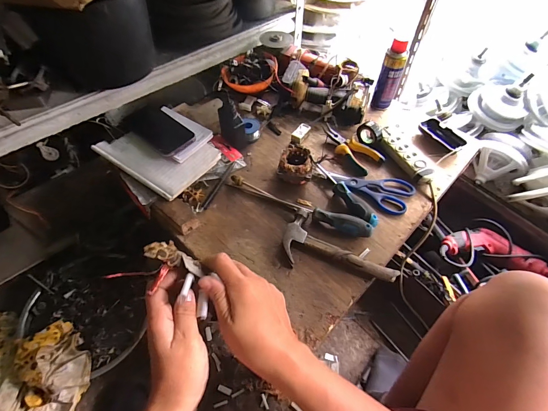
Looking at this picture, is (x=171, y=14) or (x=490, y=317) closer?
(x=490, y=317)

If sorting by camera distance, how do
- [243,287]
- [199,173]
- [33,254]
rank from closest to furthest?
[243,287] < [199,173] < [33,254]

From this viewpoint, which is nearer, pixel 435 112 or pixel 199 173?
pixel 199 173

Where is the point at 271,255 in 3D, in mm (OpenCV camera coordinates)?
(-5, 92, 551)

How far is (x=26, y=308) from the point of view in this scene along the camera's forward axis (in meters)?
0.73

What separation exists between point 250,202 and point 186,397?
0.39 m

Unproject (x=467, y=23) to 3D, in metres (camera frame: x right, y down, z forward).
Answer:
(0.535, -0.502, 0.834)

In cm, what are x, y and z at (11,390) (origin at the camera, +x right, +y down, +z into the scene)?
(-58.0, 40.9, 66.8)

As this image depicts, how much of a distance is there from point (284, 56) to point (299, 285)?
0.61m

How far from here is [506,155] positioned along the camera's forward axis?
0.75 meters

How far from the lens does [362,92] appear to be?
73.6cm

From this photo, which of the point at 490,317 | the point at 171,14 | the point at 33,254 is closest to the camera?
the point at 490,317

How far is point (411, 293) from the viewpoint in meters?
0.74

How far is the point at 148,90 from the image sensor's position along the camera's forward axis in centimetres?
73.6

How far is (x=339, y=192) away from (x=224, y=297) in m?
0.37

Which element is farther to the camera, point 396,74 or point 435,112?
point 435,112

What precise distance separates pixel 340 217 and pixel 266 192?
0.540 ft

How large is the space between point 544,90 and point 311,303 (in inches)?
31.81

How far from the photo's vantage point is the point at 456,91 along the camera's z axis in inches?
34.80

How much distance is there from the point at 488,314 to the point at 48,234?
963 mm

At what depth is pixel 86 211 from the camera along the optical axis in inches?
32.08

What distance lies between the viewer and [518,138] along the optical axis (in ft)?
2.48

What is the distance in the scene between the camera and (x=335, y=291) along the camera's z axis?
0.51 meters
